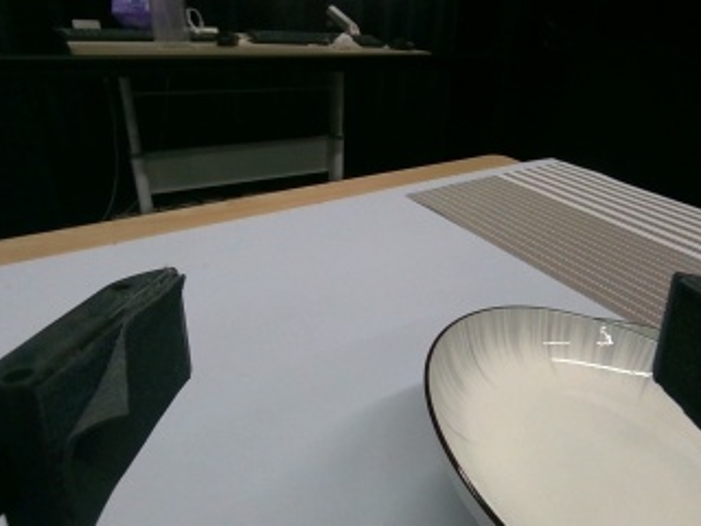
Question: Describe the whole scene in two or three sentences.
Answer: A shallow off-white dish with a dark rim sits on a table covered by a pale surface, with a striped mat towards the far right. Two dark gripper fingers show at the left and right edges. Behind, another table holds assorted items, including something purple, against a very dark background.

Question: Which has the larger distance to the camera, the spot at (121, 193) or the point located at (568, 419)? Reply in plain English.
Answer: Between the spot at (121, 193) and the point located at (568, 419), the more distant from the lens is the spot at (121, 193).

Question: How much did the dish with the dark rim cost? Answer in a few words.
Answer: Can't tell from the photo.

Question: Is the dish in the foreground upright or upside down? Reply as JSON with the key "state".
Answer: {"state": "upright"}

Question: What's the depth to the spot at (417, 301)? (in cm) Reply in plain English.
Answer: In camera coordinates, the spot at (417, 301) has a depth of 35.8 cm.

